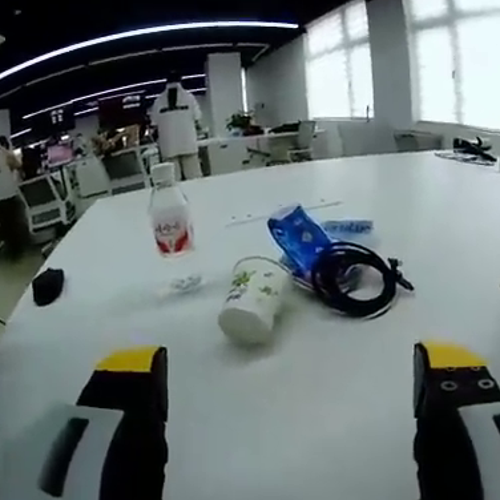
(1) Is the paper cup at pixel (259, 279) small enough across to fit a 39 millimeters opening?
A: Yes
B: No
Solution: B
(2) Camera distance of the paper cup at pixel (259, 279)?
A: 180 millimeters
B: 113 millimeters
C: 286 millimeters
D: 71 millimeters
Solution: C
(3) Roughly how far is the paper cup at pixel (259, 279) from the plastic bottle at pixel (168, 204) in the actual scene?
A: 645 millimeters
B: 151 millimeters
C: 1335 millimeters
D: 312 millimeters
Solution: B
